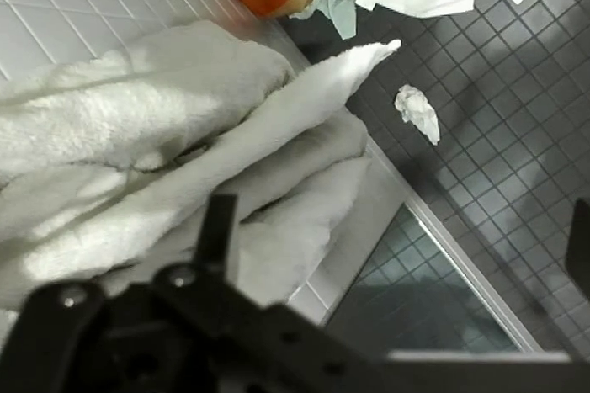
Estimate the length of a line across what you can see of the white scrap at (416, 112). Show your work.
True size ~ 15.9 cm
Opposite edges: (401, 87), (436, 144)
Size in the image = sqrt((436 - 401)**2 + (144 - 87)**2) = 67 px
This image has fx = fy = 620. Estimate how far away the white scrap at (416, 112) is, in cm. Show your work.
Depth = focal length * true size / size in the image = 620 * 15.9 / 67 = 147.1 cm
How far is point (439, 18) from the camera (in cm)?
140.0
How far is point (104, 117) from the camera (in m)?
0.299
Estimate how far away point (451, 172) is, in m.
1.472
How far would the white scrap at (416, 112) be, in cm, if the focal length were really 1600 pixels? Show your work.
Depth = focal length * true size / size in the image = 1600 * 15.9 / 67 = 379.7 cm
